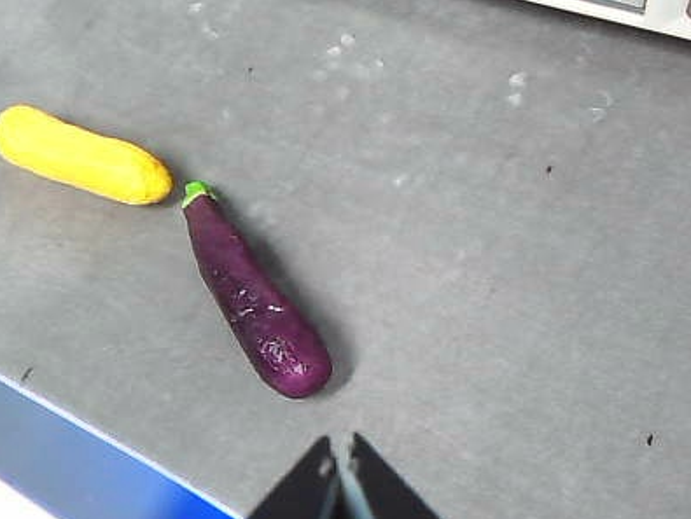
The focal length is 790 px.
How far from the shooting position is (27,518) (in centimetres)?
42.1

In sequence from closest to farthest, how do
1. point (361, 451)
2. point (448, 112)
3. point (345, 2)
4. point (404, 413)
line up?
1. point (361, 451)
2. point (404, 413)
3. point (448, 112)
4. point (345, 2)

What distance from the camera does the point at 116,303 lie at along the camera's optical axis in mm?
473

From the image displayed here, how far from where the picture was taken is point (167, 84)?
547 millimetres

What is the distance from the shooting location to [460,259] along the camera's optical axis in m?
0.442

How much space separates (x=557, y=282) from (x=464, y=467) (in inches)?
4.43

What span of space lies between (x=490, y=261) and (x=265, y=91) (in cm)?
19.6

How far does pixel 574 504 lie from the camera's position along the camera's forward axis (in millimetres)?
369

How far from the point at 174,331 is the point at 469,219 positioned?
0.599 ft

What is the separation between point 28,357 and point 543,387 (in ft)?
0.972

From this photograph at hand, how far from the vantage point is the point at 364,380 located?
419 millimetres

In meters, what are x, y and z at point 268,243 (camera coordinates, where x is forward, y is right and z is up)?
(0.471, -0.046, 0.009)

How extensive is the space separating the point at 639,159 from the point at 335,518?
1.275 ft

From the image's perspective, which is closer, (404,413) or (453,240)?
(404,413)

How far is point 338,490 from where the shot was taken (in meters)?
0.110

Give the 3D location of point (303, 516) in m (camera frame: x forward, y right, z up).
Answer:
(0.098, -0.005, -0.032)

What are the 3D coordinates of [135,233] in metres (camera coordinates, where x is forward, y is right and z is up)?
(0.494, -0.131, 0.016)

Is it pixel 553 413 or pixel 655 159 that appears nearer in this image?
pixel 553 413

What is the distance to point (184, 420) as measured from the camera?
0.428m

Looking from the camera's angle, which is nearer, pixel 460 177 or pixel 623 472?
pixel 623 472

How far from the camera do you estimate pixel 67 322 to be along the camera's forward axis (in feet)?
1.551

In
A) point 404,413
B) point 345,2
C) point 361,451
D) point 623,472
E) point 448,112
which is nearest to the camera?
point 361,451

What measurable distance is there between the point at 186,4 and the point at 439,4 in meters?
0.184
